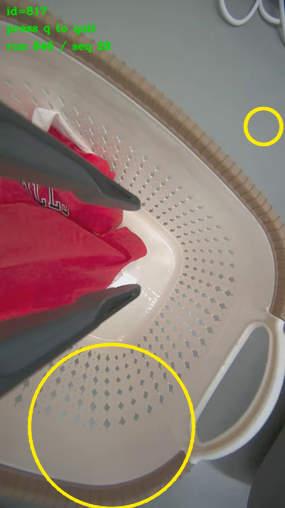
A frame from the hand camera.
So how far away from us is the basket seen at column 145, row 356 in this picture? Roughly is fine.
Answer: 21cm
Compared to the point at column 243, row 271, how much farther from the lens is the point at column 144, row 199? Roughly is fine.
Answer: 6cm
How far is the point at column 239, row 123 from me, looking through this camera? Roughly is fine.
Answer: 29cm
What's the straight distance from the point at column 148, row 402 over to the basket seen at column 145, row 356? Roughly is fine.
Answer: 5cm
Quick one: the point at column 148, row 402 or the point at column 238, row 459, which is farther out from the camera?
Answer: the point at column 238, row 459
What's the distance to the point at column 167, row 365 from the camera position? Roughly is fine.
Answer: 18cm
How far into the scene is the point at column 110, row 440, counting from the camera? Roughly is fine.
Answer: 14cm
